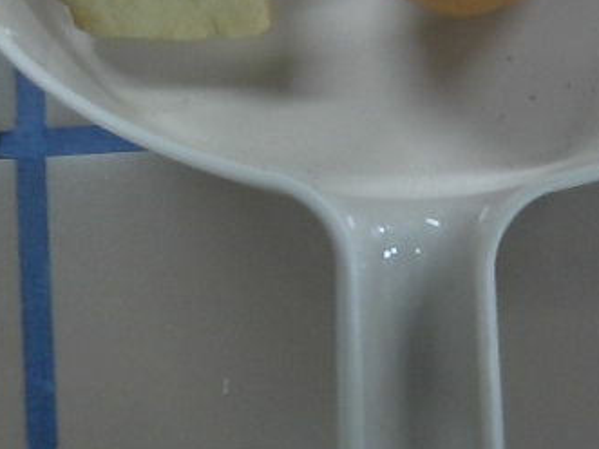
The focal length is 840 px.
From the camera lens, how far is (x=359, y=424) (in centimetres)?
15.1

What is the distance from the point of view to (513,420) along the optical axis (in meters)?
0.297

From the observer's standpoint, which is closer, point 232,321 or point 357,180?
point 357,180

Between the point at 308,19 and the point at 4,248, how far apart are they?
0.508 feet

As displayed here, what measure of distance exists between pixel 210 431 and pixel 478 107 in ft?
0.515

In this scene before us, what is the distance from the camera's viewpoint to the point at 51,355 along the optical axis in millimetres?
312

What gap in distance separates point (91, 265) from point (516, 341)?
160mm

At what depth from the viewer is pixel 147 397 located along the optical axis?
309 millimetres

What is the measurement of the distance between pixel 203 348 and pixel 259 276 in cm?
3.4

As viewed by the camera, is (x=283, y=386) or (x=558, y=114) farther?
(x=283, y=386)

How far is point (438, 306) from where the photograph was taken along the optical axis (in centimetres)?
16.1

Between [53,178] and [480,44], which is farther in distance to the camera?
[53,178]

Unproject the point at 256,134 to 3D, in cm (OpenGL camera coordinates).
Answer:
(-1.1, 2.3, -22.2)

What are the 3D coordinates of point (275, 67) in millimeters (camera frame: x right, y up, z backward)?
(-6, 43, -234)

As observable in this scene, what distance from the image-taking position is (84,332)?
31.4 centimetres

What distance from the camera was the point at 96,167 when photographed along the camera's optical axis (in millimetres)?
326

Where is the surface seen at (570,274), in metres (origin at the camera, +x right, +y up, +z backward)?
(0.102, -0.019, -0.311)

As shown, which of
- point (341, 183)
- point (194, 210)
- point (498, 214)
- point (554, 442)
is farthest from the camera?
point (194, 210)

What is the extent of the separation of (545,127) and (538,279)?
0.346ft

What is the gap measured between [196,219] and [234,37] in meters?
0.099

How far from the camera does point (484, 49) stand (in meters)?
0.230

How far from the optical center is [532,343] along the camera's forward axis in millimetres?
304

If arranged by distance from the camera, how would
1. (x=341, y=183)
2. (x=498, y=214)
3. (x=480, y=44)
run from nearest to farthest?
(x=498, y=214)
(x=341, y=183)
(x=480, y=44)
